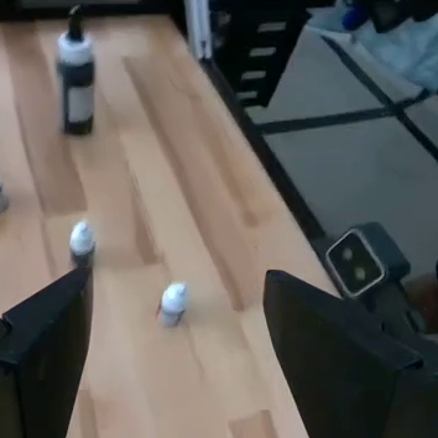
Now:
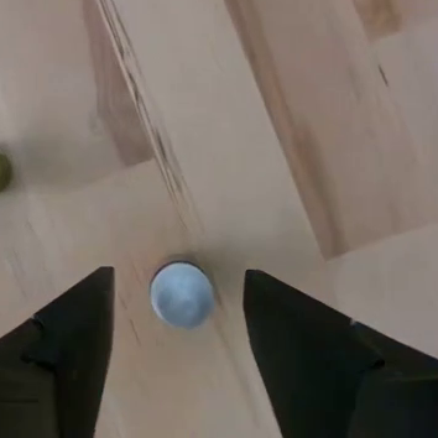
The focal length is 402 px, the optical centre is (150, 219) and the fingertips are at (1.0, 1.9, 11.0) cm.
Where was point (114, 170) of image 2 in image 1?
[140, 266]
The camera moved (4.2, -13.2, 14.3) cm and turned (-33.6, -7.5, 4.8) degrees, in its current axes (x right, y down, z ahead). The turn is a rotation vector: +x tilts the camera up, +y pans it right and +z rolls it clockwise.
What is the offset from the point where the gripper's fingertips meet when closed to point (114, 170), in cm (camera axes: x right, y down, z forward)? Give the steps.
Match in image 1: (140, 266)
Lens distortion: small
With the camera's turn undone = (140, 266) rotated by (33.6, 7.5, -4.8) degrees = (190, 13)
Parallax in y = 13 − 170 = -157 px
Pixels from centre = 13 − 219 = -206 px
Depth = (focal length × move down − pixels from centre × move ahead) / parallax = (402 × (-13.2) − (-206) × 14.3) / (-157) = (-5306.4 − (-2945.8)) / (-157) = -2360.6 / (-157) = 15.0 cm
Right of the camera = (x − centre x) × depth / focal length = (114 − 150) × 15.0 / 402 = -1.3 cm
Down from the camera = (y − centre y) × depth / focal length = (170 − 219) × 15.0 / 402 = -1.8 cm
Offset = (right, down, depth) − fingertips = (-1.3, -1.8, 15.0) − (1.0, 1.9, 11.0) = (-2.3, -3.7, 4.0) cm
Would the fingertips close on that exact spot? no
